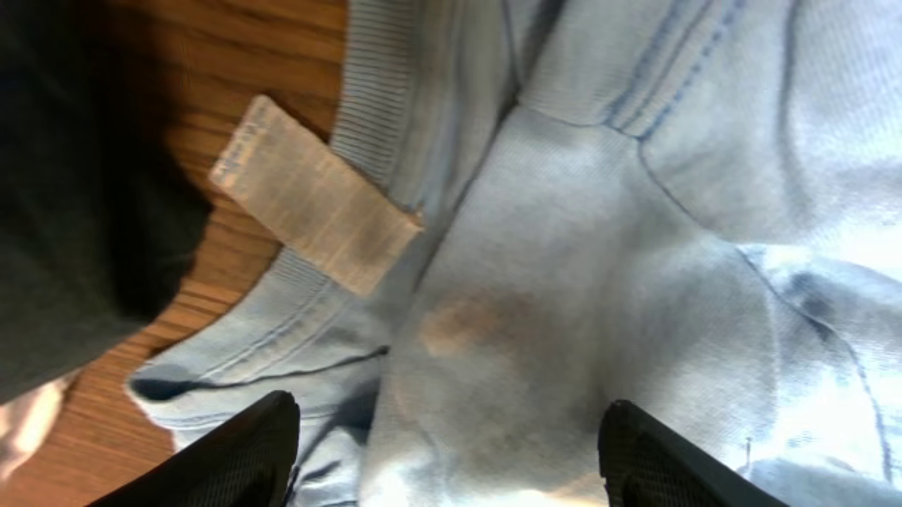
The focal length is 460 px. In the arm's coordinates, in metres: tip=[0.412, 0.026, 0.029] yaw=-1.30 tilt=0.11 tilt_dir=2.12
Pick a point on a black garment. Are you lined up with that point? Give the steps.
Black garment: pixel (104, 211)
Going straight down, the gripper lands at: (458, 346)
Error right in the picture ≈ -0.074 m
Error up in the picture ≈ 0.037 m
Picture right, in the arm's axes = (cos(yaw), sin(yaw)) = (cos(-1.30), sin(-1.30)) = (0.267, -0.964)
Picture up, in the arm's axes = (-sin(yaw), cos(yaw)) = (0.964, 0.267)
Move = error right * picture right + error up * picture up = -0.074 * (0.267, -0.964) + 0.037 * (0.964, 0.267) = (0.016, 0.081) m
New position = tip + move = (0.412, 0.026) + (0.016, 0.081) = (0.428, 0.107) m
Distance to move = sqrt(0.016^2 + 0.081^2) = 0.083 m
Lined up (within 0.02 m)? 0.083 >= 0.02, so no
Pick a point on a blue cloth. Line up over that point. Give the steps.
Blue cloth: pixel (656, 266)
Going straight down, the gripper lands at: (458, 346)
Error right in the picture ≈ 0.045 m
Error up in the picture ≈ 0.024 m
Picture right, in the arm's axes = (cos(yaw), sin(yaw)) = (cos(-1.30), sin(-1.30)) = (0.267, -0.964)
Picture up, in the arm's axes = (-sin(yaw), cos(yaw)) = (0.964, 0.267)
Move = error right * picture right + error up * picture up = 0.045 * (0.267, -0.964) + 0.024 * (0.964, 0.267) = (0.035, -0.037) m
New position = tip + move = (0.412, 0.026) + (0.035, -0.037) = (0.447, -0.011) m
Distance to move = sqrt(0.035^2 + (-0.037)^2) = 0.051 m
Lined up already (within 0.02 m)? 0.051 >= 0.02, so no
